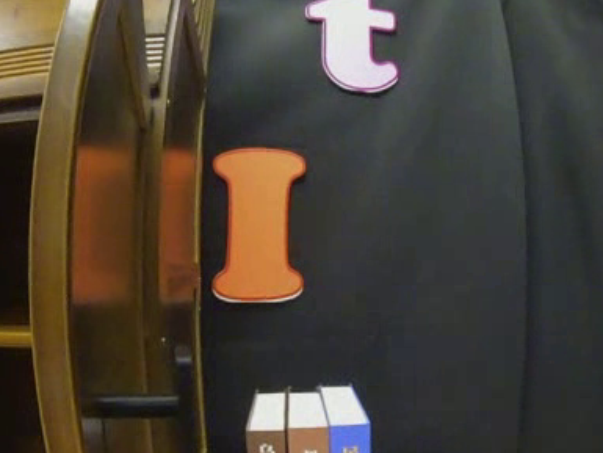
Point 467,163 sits 104 centimeters from the camera.
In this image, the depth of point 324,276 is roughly 98 centimeters.
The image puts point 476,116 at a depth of 106 centimeters.
